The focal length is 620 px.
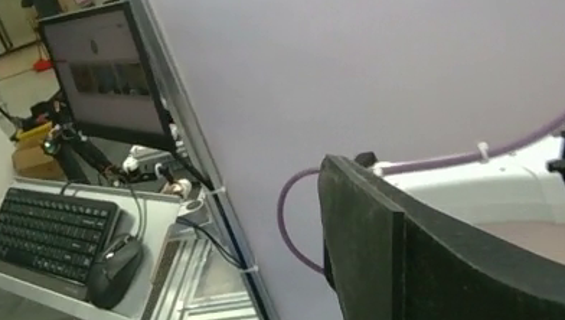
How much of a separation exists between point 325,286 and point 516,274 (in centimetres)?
102.3

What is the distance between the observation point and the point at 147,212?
2.878 feet

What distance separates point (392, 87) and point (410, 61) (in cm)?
4.4

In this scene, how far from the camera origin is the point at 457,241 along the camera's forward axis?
99mm

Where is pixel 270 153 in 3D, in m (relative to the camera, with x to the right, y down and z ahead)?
(-0.022, -0.011, 0.964)

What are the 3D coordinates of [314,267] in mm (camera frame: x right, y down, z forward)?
(47, 172, 1068)

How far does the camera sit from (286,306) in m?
1.119

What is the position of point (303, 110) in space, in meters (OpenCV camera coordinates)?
(0.027, -0.074, 0.924)

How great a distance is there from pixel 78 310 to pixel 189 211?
22.9cm

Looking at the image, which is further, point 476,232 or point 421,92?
point 421,92

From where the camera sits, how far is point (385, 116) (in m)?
0.923

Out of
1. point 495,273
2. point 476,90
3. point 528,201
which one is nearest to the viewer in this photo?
point 495,273

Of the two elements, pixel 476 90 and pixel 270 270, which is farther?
pixel 270 270

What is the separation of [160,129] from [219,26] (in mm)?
198

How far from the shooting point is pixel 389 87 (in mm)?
899

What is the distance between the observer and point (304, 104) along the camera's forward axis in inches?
36.14

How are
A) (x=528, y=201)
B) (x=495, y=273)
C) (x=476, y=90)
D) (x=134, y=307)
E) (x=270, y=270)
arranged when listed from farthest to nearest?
(x=270, y=270) > (x=476, y=90) > (x=134, y=307) > (x=528, y=201) > (x=495, y=273)

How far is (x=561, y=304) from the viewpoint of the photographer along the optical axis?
6.9 centimetres

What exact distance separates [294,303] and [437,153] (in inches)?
14.43

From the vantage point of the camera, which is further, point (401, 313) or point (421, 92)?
point (421, 92)

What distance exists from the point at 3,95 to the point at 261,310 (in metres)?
3.707

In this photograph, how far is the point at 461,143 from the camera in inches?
36.73

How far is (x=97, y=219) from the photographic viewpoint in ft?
2.986
